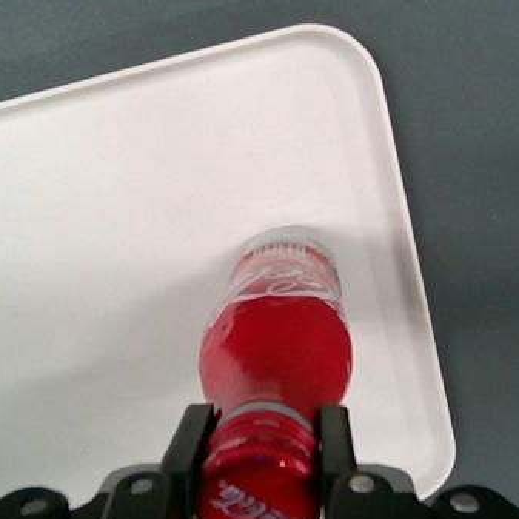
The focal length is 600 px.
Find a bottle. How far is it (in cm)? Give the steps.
Location: (277, 342)
Edges: (203, 393), (342, 394)
Size in the image = sqrt((342 - 203)**2 + (394 - 393)**2) = 139 px
Real size ~ 4.2 cm
Depth = focal length * real size / size in the image = 600 * 4.2 / 139 = 18.1 cm
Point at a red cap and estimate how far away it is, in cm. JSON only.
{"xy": [261, 495], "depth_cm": 13.0}
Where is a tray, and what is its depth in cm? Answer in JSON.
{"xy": [14, 264], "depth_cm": 30.9}
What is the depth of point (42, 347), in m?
0.32
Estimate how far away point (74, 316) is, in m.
0.32
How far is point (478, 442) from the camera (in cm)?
34.1
